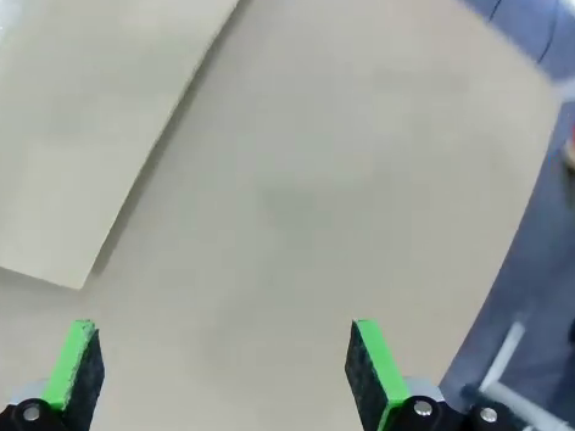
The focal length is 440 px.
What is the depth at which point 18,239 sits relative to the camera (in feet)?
0.81

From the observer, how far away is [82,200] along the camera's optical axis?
0.896ft

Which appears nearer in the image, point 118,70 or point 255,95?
point 118,70

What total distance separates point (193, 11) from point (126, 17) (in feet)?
0.17

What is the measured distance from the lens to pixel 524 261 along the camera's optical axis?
55.34 inches

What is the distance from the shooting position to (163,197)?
0.32 meters

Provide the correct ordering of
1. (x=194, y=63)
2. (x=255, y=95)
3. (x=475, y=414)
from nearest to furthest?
(x=475, y=414) → (x=194, y=63) → (x=255, y=95)

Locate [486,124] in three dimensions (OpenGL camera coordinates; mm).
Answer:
(188, 85, -382)

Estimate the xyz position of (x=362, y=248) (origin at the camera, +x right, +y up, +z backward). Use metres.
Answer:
(0.062, -0.027, -0.358)

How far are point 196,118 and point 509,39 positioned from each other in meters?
1.51

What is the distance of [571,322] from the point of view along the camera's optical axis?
148.1 centimetres

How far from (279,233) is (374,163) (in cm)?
9.7

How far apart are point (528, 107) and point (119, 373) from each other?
1.482 ft

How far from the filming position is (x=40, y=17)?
0.698 ft

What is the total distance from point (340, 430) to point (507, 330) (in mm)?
1292

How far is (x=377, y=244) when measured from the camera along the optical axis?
0.36 metres

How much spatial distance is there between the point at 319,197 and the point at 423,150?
0.10m

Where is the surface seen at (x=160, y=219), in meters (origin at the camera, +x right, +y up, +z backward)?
(-0.096, -0.003, -0.324)

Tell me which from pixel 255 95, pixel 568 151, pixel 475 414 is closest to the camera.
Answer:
pixel 475 414

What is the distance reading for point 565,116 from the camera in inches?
57.10

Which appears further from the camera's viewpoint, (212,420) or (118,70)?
(212,420)

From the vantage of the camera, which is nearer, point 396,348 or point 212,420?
point 212,420

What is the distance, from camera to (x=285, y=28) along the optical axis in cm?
33.9
